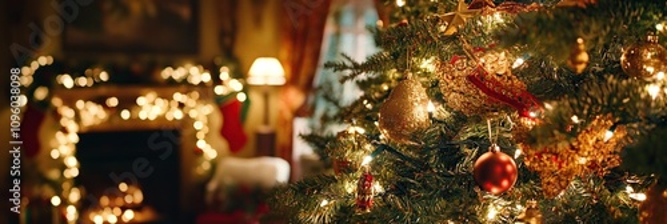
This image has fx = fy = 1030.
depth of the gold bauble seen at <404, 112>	1.8 m.
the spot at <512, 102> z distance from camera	1.8 m.
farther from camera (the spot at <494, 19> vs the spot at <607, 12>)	The spot at <494, 19>.
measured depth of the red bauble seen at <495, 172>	1.6 m.
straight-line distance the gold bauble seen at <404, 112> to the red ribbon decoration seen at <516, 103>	0.2 m.
